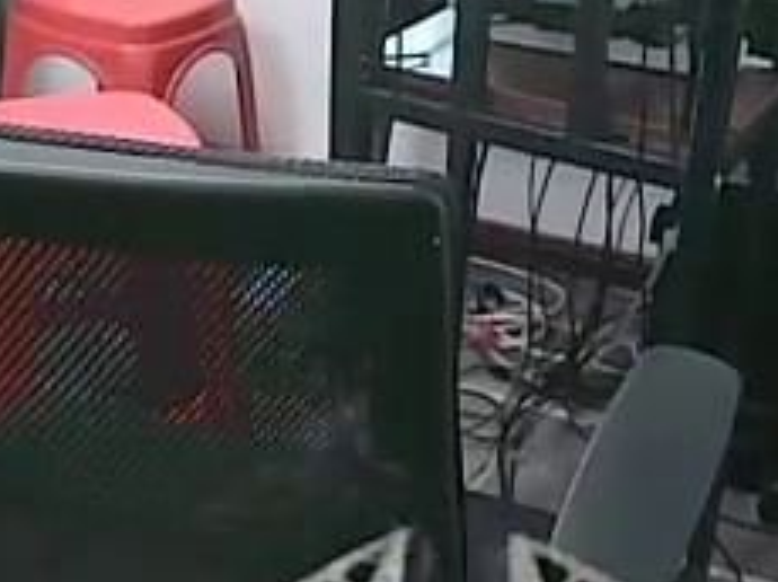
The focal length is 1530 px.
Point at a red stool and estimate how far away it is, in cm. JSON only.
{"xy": [113, 25], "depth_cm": 181.7}
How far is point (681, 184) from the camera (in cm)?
117.9
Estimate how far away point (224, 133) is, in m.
2.026
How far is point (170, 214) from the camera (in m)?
0.429
